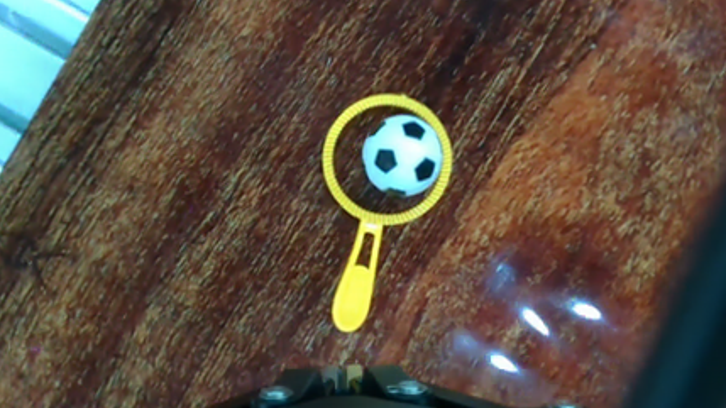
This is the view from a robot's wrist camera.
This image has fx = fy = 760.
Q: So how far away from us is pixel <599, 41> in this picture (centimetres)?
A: 35.9 cm
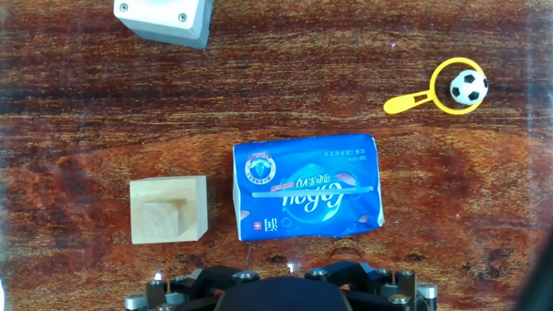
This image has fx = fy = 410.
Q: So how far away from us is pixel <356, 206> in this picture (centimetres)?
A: 39.7 cm
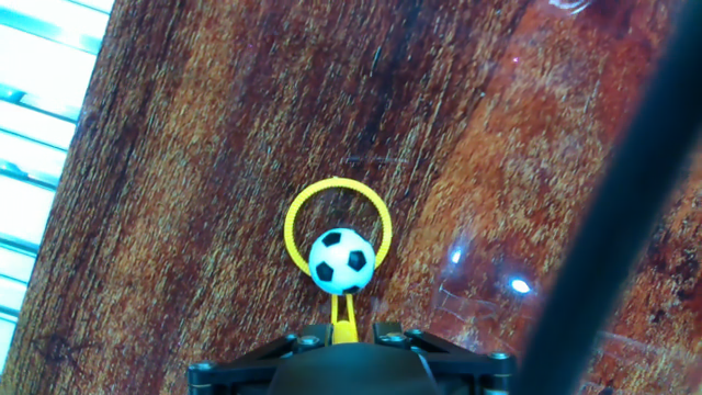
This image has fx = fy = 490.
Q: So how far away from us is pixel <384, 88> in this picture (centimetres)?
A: 27.5 cm
